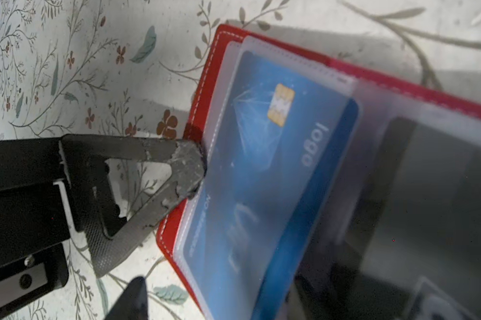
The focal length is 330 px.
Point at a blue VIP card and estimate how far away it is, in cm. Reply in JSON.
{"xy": [286, 120], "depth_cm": 9.8}
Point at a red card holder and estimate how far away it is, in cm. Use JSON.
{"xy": [228, 36], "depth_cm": 13.5}
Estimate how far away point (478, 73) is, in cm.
7.9
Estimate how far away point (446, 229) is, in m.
0.066
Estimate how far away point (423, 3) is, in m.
0.088
